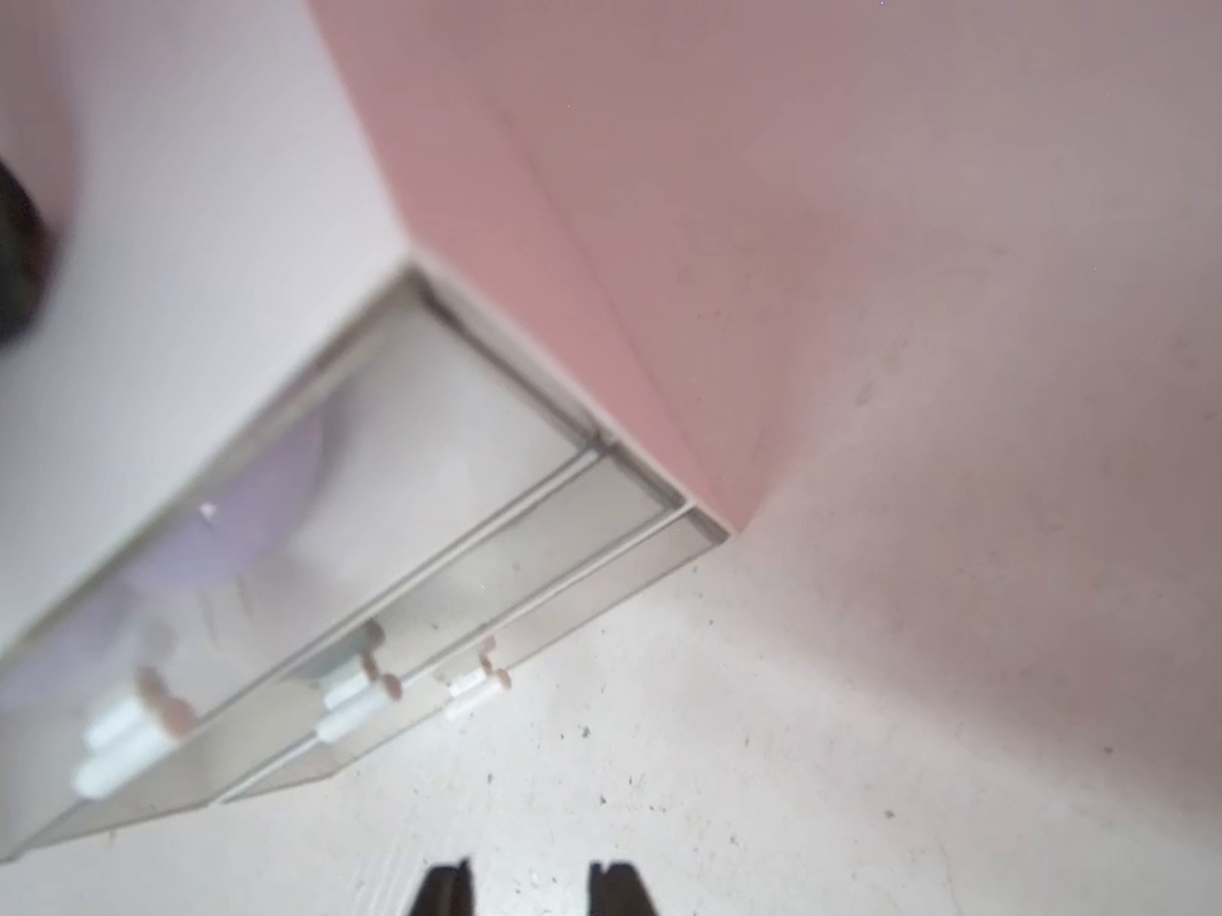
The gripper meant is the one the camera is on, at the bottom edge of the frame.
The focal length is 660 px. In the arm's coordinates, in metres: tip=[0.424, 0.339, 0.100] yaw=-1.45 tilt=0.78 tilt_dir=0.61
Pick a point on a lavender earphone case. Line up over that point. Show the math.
Lavender earphone case: at (245, 508)
Going straight down, the gripper lands at: (696, 803)
Error right in the picture ≈ -0.024 m
Error up in the picture ≈ 0.048 m
Picture right, in the arm's axes = (cos(yaw), sin(yaw)) = (cos(-1.45), sin(-1.45)) = (0.121, -0.993)
Picture up, in the arm's axes = (-sin(yaw), cos(yaw)) = (0.993, 0.121)
Move = error right * picture right + error up * picture up = -0.024 * (0.121, -0.993) + 0.048 * (0.993, 0.121) = (0.045, 0.030) m
Goal = tip + move = (0.424, 0.339) + (0.045, 0.030) = (0.469, 0.369) m
Distance to move = sqrt(0.045^2 + 0.030^2) = 0.054 m
Lined up before the move (within 0.02 m)? 0.054 >= 0.02, so no
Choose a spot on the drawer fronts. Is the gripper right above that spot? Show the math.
Drawer fronts: at (407, 549)
Going straight down, the gripper lands at: (696, 803)
Error right in the picture ≈ -0.022 m
Error up in the picture ≈ 0.049 m
Picture right, in the arm's axes = (cos(yaw), sin(yaw)) = (cos(-1.45), sin(-1.45)) = (0.121, -0.993)
Picture up, in the arm's axes = (-sin(yaw), cos(yaw)) = (0.993, 0.121)
Move = error right * picture right + error up * picture up = -0.022 * (0.121, -0.993) + 0.049 * (0.993, 0.121) = (0.046, 0.028) m
Goal = tip + move = (0.424, 0.339) + (0.046, 0.028) = (0.470, 0.367) m
Distance to move = sqrt(0.046^2 + 0.028^2) = 0.054 m
Lined up (within 0.02 m)? 0.054 >= 0.02, so no
